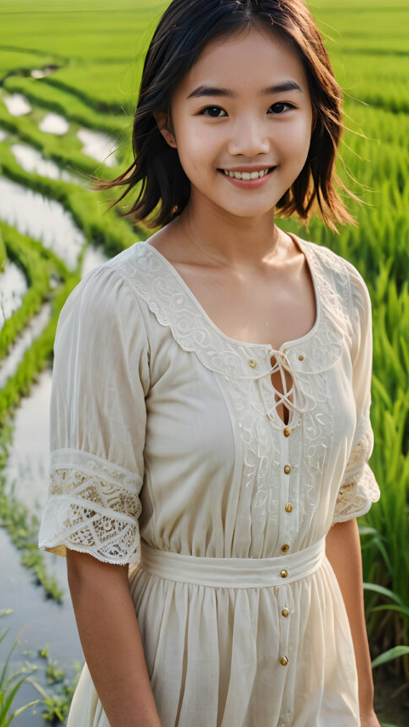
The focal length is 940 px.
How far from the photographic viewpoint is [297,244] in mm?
1287

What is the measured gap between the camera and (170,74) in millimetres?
1058

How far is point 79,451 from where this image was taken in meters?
1.02

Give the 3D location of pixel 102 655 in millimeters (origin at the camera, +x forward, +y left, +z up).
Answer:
(1034, 111, -317)

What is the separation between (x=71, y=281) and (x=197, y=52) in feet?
12.5

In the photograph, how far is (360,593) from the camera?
4.34ft

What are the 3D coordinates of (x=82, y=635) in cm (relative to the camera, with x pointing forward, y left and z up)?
(104, 13, -30)

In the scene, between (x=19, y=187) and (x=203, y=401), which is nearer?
(x=203, y=401)

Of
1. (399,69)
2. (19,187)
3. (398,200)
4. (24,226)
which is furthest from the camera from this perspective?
(399,69)

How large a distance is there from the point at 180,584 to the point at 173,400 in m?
0.23

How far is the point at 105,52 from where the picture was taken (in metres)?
14.1

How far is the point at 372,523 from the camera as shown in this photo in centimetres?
219

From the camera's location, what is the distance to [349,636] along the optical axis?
4.02ft

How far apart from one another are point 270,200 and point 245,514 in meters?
0.36

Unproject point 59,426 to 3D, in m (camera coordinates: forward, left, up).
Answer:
(1.05, 0.16, -0.07)

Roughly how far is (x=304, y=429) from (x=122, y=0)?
14.5 m

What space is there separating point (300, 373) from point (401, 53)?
10.9m

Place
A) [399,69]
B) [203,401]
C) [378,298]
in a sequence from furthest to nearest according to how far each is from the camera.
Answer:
[399,69] → [378,298] → [203,401]

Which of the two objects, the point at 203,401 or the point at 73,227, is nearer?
the point at 203,401

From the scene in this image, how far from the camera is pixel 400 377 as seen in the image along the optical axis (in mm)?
2525

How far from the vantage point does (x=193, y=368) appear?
1.04m

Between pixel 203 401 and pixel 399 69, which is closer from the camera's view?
pixel 203 401

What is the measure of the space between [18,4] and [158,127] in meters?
16.5
